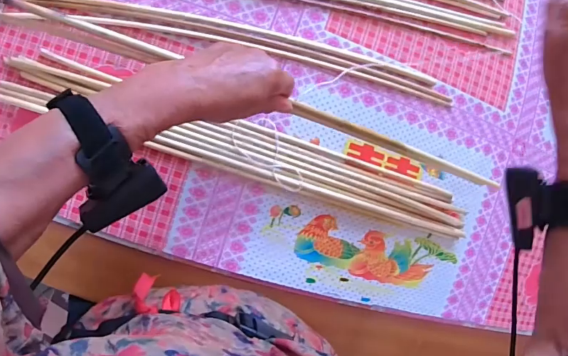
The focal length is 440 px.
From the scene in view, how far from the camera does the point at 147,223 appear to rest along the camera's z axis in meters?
0.484

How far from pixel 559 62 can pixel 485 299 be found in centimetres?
40.7

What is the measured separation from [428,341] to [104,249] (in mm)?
457

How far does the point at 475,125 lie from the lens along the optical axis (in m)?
0.559

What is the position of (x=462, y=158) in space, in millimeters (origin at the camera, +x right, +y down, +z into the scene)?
(242, -25, 557)

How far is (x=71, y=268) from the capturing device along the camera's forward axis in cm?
48.7

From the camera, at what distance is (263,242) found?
51.6cm

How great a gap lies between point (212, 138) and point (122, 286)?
0.206 meters

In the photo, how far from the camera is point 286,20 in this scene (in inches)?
19.40

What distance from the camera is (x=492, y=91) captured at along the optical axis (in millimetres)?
560

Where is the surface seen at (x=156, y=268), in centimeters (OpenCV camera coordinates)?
(-14.9, 10.7, 49.3)

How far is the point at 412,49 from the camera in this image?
53.0 centimetres

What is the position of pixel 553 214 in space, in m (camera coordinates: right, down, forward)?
(0.223, 0.033, 0.312)

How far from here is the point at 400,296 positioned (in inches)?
22.01

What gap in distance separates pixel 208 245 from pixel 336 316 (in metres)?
0.194

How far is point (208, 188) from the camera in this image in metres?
0.498
